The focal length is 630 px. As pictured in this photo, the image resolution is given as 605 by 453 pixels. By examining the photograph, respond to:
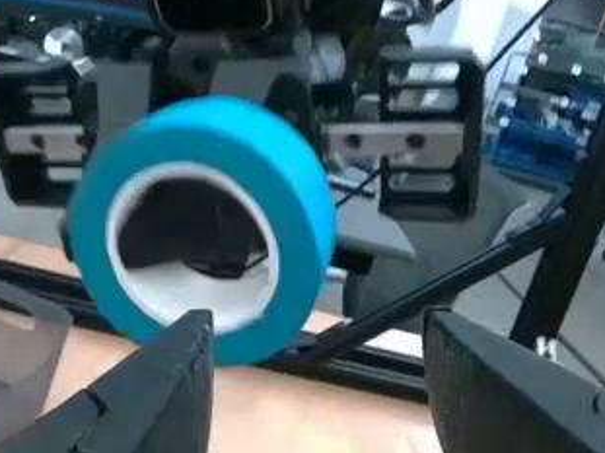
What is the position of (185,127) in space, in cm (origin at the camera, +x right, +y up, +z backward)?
(-2.5, 2.1, -13.4)

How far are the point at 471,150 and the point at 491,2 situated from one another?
4.818 m

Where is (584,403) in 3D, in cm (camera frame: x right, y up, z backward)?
(3.2, -2.0, -7.3)

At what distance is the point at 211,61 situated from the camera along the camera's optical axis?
22.5 cm

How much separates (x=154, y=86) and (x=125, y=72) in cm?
1.1

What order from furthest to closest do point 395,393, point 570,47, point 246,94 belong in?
point 570,47 → point 395,393 → point 246,94

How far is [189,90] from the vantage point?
0.224m

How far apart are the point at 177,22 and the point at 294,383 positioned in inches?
19.01

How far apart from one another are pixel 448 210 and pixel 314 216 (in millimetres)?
94

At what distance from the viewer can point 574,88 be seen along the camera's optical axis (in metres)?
4.883

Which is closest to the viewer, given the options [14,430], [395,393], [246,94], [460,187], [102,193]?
[102,193]

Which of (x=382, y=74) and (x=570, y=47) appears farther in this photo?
(x=570, y=47)

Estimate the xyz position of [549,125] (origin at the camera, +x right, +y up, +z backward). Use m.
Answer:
(1.888, 0.780, -4.974)

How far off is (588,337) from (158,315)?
3.814 metres

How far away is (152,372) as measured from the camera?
0.079 metres

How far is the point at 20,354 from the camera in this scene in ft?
1.615

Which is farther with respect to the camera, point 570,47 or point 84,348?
point 570,47

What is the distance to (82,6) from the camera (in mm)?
1055

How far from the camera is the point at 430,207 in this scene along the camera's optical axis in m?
0.221

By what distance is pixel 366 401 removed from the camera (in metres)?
0.655

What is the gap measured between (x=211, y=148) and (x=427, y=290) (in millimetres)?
542

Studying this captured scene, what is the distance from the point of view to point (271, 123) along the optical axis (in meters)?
0.149
